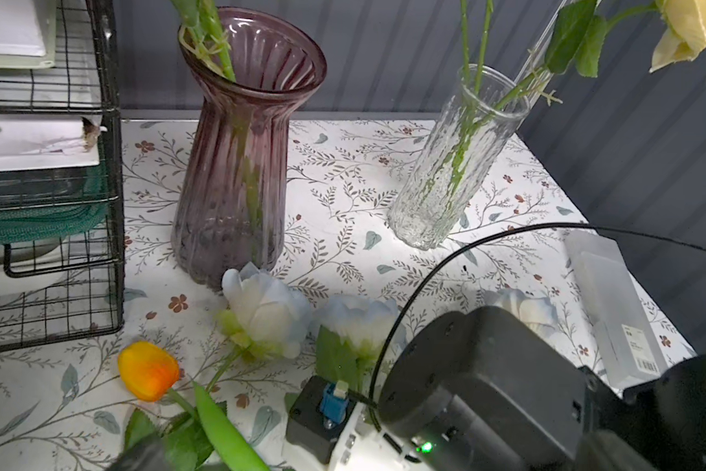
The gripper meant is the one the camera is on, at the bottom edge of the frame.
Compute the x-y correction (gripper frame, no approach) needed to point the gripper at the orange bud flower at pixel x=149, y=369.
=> Move the gripper 16 centimetres left and 15 centimetres down.
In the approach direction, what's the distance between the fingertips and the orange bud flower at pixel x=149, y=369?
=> 17 centimetres forward.
